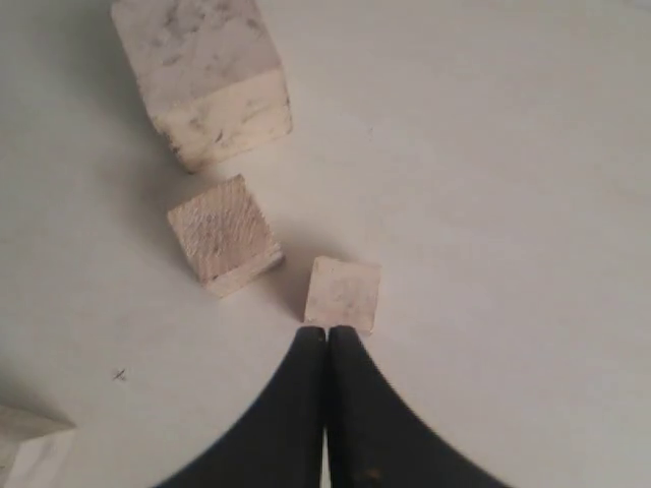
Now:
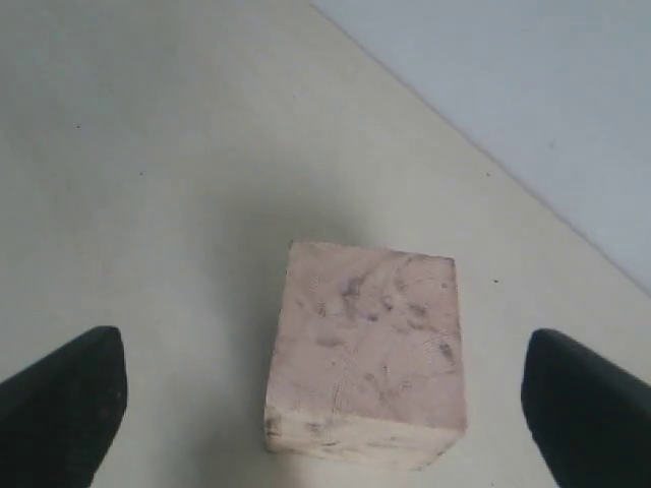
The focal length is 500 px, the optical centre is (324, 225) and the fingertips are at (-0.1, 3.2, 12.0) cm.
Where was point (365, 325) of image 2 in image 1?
[191, 37]
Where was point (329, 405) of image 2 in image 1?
[190, 96]
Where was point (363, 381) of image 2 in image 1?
[206, 71]
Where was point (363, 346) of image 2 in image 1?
[196, 50]
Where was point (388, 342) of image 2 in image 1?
[211, 39]
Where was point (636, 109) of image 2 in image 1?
out of view
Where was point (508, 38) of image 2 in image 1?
out of view
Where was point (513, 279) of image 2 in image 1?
out of view
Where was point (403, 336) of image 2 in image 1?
[220, 29]
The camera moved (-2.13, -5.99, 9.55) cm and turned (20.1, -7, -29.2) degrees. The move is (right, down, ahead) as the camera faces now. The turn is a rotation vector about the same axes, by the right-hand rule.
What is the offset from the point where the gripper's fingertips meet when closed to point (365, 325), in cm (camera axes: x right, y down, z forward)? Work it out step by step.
Match in image 1: (191, 37)
Lens distortion: small
Without the rotation = (191, 37) rotated by (-20.1, 7, 29.2) degrees = (317, 193)
Disparity in y = 193 - 325 = -132 px
Pixels from centre = 193 - 225 = -32 px
Depth = (focal length × move down - pixels from centre × move ahead) / disparity = (500 × (-5.99) - (-32) × 9.55) / (-132) = (-2995 - (-305.6)) / (-132) = -2689.4 / (-132) = 20.4 cm
Right of the camera = (x - centre x) × depth / focal length = (365 - 324) × 20.4 / 500 = 1.7 cm
Down from the camera = (y - centre y) × depth / focal length = (325 - 225) × 20.4 / 500 = 4.1 cm
Offset = (right, down, depth) - fingertips = (1.7, 4.1, 20.4) - (-0.1, 3.2, 12.0) = (1.8, 0.9, 8.4) cm
Between the fingers? no
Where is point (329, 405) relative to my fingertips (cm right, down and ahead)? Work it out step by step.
Match in image 1: (190, 96)
Lens distortion: small
Without the rotation = (190, 96) rotated by (-20.1, 7, 29.2) degrees = (288, 237)
Disparity in y = 237 - 405 = -168 px
Pixels from centre = 237 - 225 = 12 px
Depth = (focal length × move down - pixels from centre × move ahead) / disparity = (500 × (-5.99) - 12 × 9.55) / (-168) = (-2995 - 114.6) / (-168) = -3109.6 / (-168) = 18.5 cm
Right of the camera = (x - centre x) × depth / focal length = (329 - 324) × 18.5 / 500 = 0.2 cm
Down from the camera = (y - centre y) × depth / focal length = (405 - 225) × 18.5 / 500 = 6.7 cm
Offset = (right, down, depth) - fingertips = (0.2, 6.7, 18.5) - (-0.1, 3.2, 12.0) = (0.3, 3.5, 6.5) cm
Between the fingers? no
